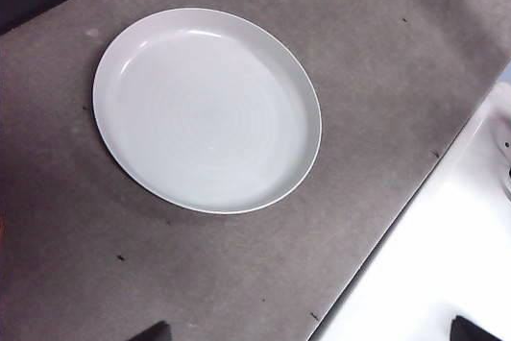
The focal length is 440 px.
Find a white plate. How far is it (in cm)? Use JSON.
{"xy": [207, 110], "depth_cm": 37.7}
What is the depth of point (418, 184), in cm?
44.4
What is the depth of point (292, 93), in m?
0.409
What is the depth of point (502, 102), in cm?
51.9
